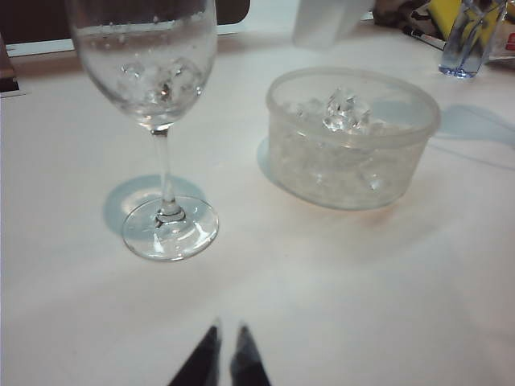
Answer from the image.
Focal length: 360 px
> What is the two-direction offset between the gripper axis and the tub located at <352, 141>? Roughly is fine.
7 centimetres to the right, 2 centimetres down
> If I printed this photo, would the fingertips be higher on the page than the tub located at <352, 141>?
no
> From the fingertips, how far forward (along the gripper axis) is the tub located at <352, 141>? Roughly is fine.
20 centimetres
